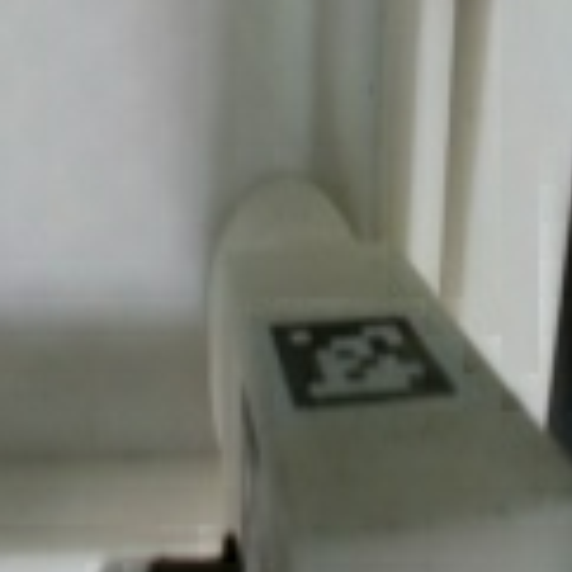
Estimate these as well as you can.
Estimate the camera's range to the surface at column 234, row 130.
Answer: 15 cm
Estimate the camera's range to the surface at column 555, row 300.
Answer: 14 cm
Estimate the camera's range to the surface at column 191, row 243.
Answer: 16 cm
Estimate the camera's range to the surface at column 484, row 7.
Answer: 13 cm
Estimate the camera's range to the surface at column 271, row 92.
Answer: 15 cm
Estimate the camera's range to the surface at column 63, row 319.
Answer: 16 cm
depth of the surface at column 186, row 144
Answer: 15 cm
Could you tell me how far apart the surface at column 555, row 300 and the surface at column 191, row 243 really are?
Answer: 7 cm
